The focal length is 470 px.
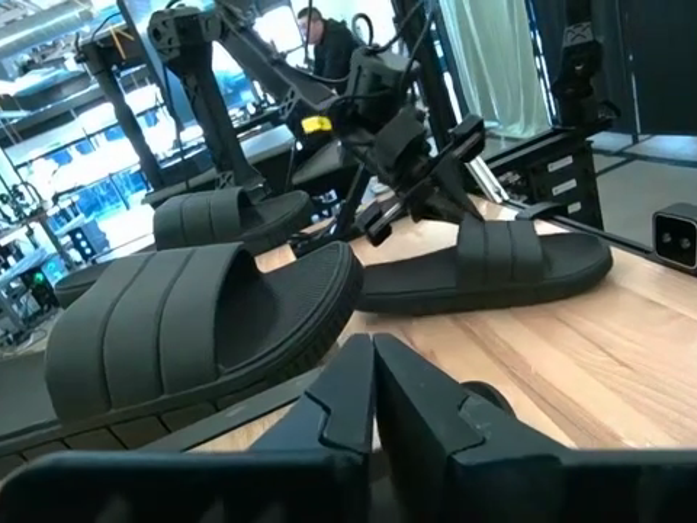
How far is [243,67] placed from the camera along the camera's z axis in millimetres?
598

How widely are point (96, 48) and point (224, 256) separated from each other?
1183 mm

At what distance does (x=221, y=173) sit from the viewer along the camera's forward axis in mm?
707

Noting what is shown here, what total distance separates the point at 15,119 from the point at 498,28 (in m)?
4.485

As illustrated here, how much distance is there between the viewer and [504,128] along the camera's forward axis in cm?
402.1

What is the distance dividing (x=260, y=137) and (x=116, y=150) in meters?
4.210

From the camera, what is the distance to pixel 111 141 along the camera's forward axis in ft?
15.561

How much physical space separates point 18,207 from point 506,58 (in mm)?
4637

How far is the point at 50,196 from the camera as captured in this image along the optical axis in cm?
461.8

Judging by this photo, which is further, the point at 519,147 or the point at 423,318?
the point at 519,147

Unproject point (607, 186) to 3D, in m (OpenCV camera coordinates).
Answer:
(1.459, -0.422, 2.728)

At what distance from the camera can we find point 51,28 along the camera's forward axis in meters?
4.450

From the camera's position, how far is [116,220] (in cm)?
477.4

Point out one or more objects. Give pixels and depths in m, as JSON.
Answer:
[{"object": "slide", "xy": [479, 269], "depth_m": 0.460}]

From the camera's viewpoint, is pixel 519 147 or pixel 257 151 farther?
pixel 257 151

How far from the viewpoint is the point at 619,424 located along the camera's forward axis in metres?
0.297

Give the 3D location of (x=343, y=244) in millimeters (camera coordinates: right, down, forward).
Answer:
(-3, -8, 240)

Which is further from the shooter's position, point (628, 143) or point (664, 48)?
point (628, 143)
